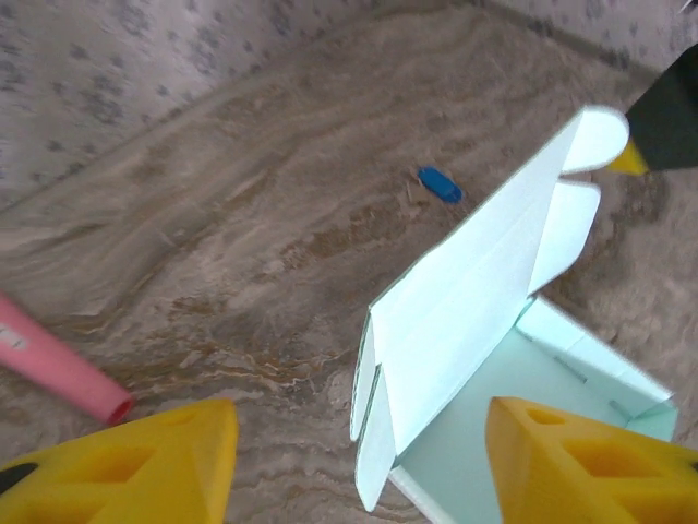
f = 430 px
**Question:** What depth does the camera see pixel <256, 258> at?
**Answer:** 352 millimeters

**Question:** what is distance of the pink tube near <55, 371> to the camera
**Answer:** 267 millimeters

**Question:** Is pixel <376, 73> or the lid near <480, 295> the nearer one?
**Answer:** the lid near <480, 295>

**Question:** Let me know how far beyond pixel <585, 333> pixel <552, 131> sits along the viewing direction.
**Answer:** 178 millimeters

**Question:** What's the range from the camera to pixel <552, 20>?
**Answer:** 620 millimeters

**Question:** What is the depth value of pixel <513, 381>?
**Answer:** 303 millimeters

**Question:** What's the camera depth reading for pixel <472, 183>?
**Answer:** 411 millimeters

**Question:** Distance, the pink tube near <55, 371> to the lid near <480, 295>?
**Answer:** 263 millimeters

